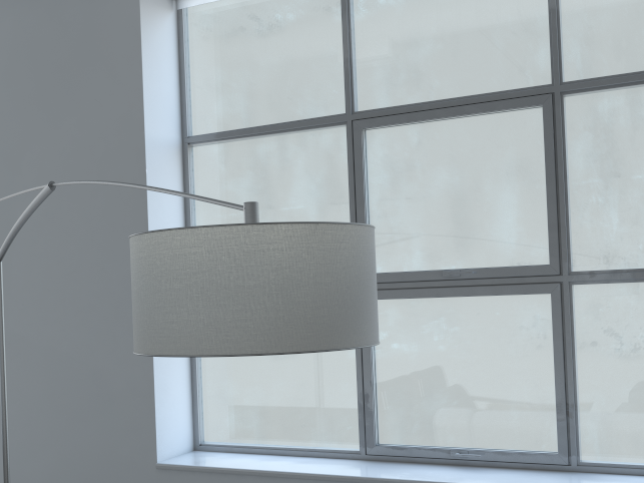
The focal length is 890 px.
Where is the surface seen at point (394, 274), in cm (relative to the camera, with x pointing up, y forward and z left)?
(-15, 397, -32)

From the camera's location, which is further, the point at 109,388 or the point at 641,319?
the point at 641,319

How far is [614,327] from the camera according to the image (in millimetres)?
19149

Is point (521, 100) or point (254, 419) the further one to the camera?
point (254, 419)

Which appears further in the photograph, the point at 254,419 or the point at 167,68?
the point at 254,419

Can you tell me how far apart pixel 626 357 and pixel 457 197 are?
4706 mm

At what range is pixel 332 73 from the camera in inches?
711

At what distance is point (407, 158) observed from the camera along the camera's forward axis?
1858cm

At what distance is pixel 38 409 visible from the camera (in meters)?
4.37

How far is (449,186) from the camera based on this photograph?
18.4 meters

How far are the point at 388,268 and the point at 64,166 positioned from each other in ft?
45.4

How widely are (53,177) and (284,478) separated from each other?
1.88m

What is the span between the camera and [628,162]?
1987cm

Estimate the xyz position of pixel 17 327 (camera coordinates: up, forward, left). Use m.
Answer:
(-0.44, 4.44, 1.56)

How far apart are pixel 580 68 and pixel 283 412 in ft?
31.0

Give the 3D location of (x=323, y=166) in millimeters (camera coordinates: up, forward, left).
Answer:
(1417, 17066, -8)

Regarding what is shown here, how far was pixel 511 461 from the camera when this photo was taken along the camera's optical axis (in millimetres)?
3735

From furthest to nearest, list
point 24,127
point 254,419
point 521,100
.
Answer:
point 254,419 > point 24,127 > point 521,100

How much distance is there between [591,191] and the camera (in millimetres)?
19391

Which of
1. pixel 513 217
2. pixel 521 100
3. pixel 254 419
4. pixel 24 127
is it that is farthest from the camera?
pixel 513 217

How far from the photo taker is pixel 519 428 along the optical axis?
1841cm

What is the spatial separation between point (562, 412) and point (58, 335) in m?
2.39

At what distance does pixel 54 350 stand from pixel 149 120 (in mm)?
1237
